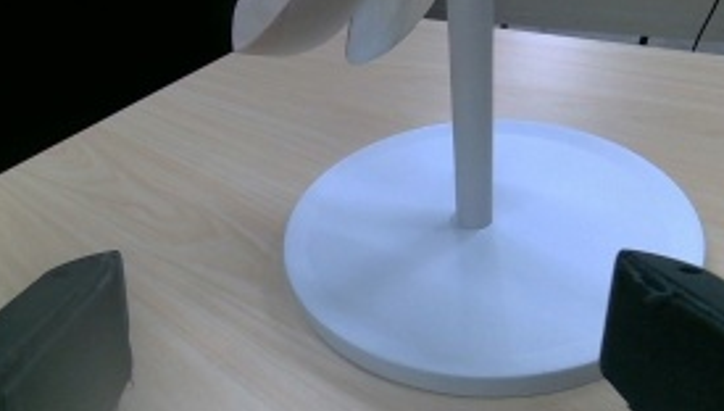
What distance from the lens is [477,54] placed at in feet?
0.827

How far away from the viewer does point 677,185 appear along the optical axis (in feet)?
1.013

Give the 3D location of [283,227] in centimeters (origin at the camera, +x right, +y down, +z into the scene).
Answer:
(-4.8, 1.4, 34.6)

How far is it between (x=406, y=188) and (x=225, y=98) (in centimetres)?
24.4

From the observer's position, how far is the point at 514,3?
1.563 m

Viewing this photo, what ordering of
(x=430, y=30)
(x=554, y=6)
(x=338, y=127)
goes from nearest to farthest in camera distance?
1. (x=338, y=127)
2. (x=430, y=30)
3. (x=554, y=6)

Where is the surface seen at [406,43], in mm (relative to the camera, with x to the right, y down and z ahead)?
(41, -151, 552)

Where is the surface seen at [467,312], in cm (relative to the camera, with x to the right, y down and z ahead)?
(4.7, 4.8, 25.9)

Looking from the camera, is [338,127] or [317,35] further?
[338,127]

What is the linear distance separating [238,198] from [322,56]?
9.11 inches

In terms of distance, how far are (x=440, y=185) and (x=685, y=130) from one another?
16.1 cm

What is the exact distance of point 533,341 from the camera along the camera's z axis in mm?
241

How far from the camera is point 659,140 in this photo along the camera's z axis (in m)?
0.368

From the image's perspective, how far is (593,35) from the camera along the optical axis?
149.2cm

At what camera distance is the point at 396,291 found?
27.5cm

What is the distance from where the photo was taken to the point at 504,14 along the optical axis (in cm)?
159.9

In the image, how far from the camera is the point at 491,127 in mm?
277

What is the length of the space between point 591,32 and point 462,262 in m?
1.389

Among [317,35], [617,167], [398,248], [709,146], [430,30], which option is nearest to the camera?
[317,35]

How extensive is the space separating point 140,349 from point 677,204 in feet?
0.916

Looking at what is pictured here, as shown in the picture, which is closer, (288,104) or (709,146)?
(709,146)

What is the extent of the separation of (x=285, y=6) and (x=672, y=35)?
144.1cm
